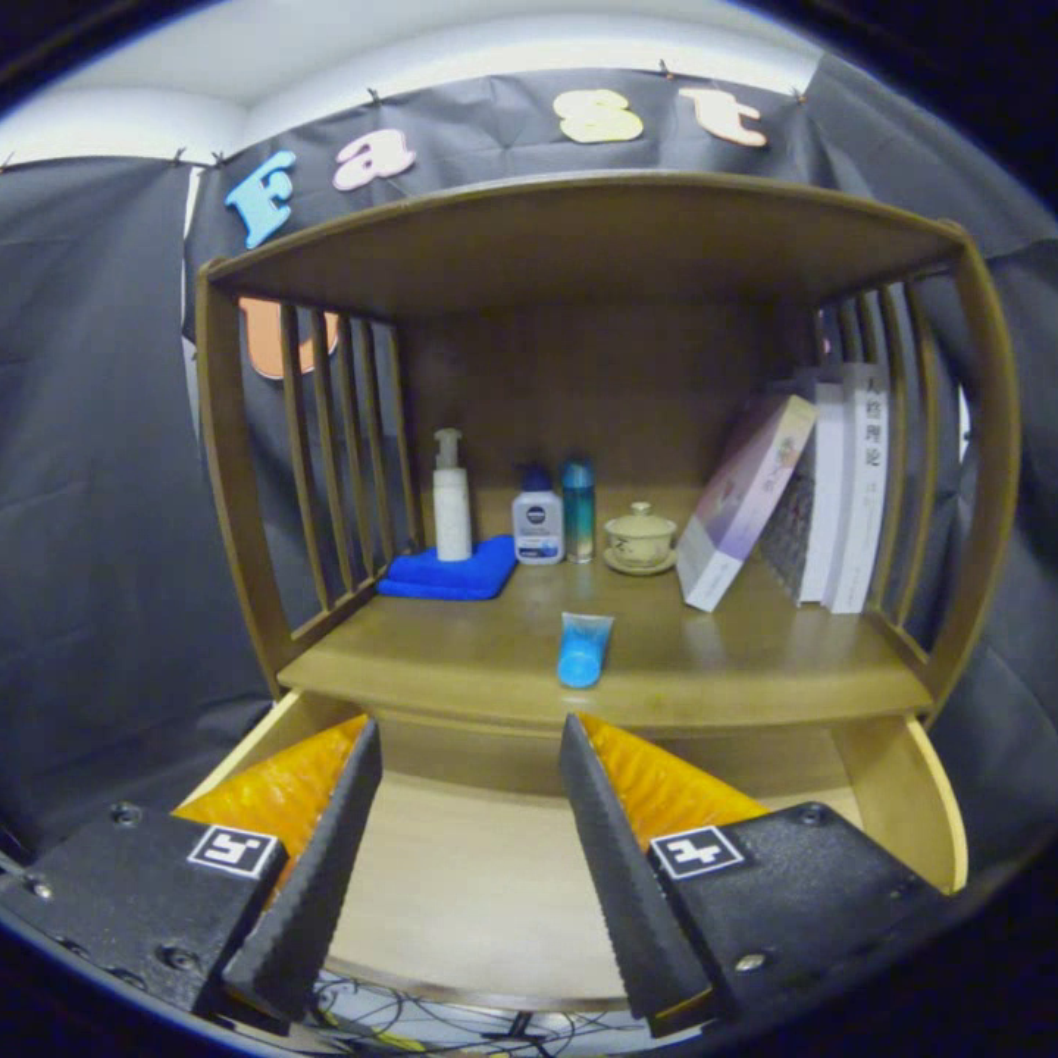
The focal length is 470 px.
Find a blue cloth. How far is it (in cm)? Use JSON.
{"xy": [425, 578], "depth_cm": 51.5}
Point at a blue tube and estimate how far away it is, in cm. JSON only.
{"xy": [575, 681], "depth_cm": 31.7}
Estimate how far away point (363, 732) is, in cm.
13.7
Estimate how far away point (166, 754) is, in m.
0.929
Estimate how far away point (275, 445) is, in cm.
101.1
